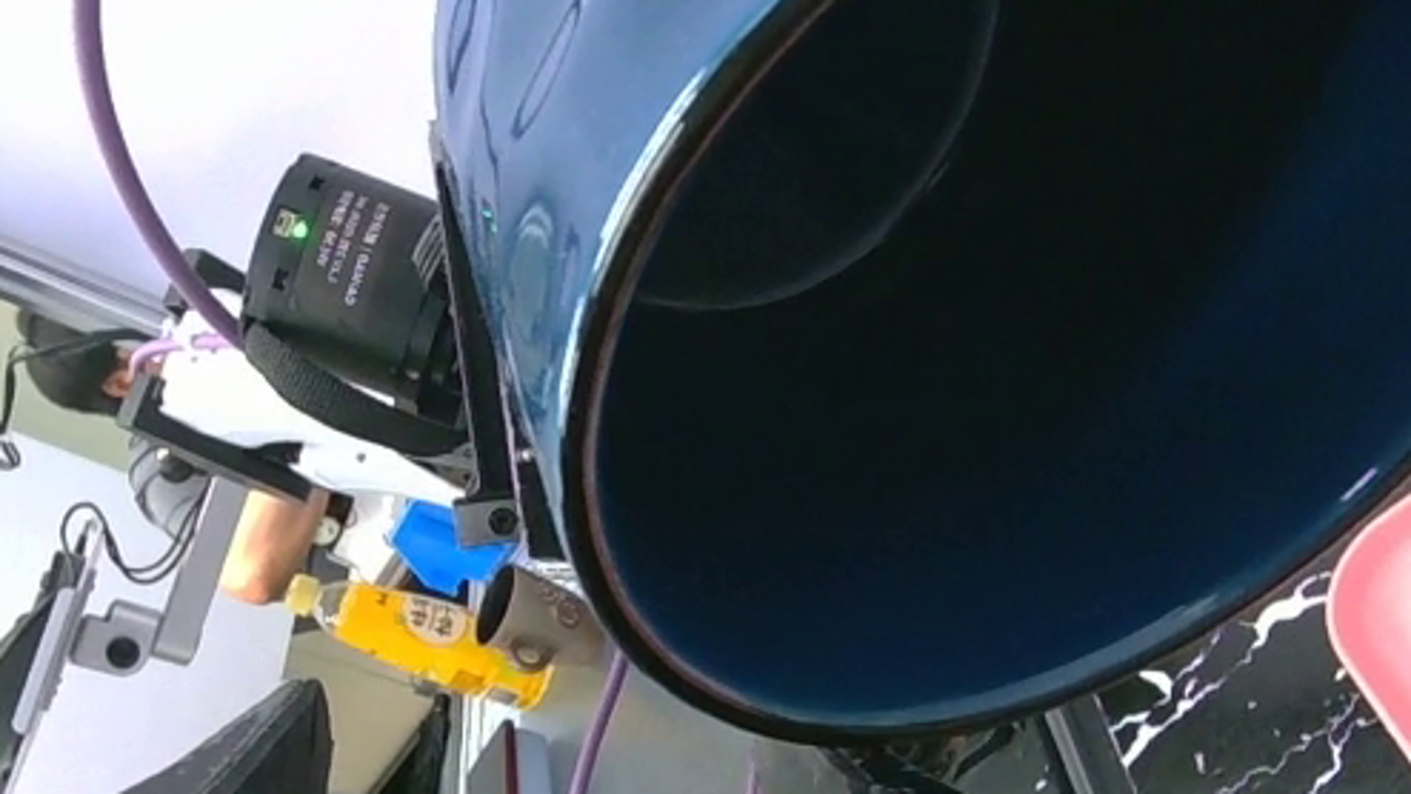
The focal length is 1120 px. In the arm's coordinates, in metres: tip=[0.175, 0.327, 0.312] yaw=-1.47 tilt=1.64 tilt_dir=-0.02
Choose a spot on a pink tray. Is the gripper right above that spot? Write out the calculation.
Pink tray: at (1389, 618)
Where the gripper would land: right of the picture
Error right in the picture ≈ 0.019 m (measured in the arm's xy plane; from this camera angle, the point appears left of the landing spot)
Error up in the picture ≈ 0.141 m
Picture right, in the arm's axes = (cos(yaw), sin(yaw)) = (cos(-1.47), sin(-1.47)) = (0.101, -0.995)
Picture up, in the arm's axes = (-sin(yaw), cos(yaw)) = (0.995, 0.101)
Move = error right × picture right + error up × picture up = 0.019 × (0.101, -0.995) + 0.141 × (0.995, 0.101) = (0.142, -0.005) m
Target = tip + move = (0.175, 0.327) + (0.142, -0.005) = (0.317, 0.322) m
Length of the move = √(0.142² + (-0.005)²) = 0.142 m
Lined up (within 0.02 m)? 0.142 ≥ 0.02, so no
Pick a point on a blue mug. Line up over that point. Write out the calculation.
Blue mug: at (958, 227)
Where the gripper would land: right of the picture
Error right in the picture ≈ 0.070 m (measured in the arm's xy plane; from this camera angle, the point appears left of the landing spot)
Error up in the picture ≈ 0.035 m
Picture right, in the arm's axes = (cos(yaw), sin(yaw)) = (cos(-1.47), sin(-1.47)) = (0.101, -0.995)
Picture up, in the arm's axes = (-sin(yaw), cos(yaw)) = (0.995, 0.101)
Move = error right × picture right + error up × picture up = 0.070 × (0.101, -0.995) + 0.035 × (0.995, 0.101) = (0.042, -0.066) m
Target = tip + move = (0.175, 0.327) + (0.042, -0.066) = (0.217, 0.261) m
Length of the move = √(0.042² + (-0.066)²) = 0.078 m
Lined up already (within 0.02 m)? 0.078 ≥ 0.02, so no
